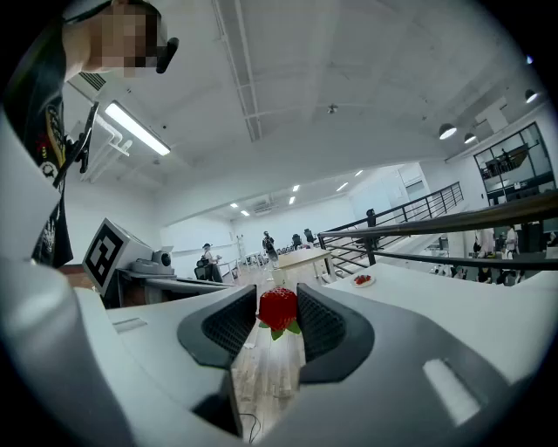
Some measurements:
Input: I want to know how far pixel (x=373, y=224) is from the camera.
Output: 289 cm
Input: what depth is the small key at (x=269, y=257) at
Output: Can't see any small key
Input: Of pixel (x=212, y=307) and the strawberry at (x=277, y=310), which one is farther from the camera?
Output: The strawberry at (x=277, y=310)
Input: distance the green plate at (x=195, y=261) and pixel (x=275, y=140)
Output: Not visible
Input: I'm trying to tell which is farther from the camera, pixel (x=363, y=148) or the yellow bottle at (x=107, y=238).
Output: No yellow bottle in view
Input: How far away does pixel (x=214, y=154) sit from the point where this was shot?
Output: 273 cm
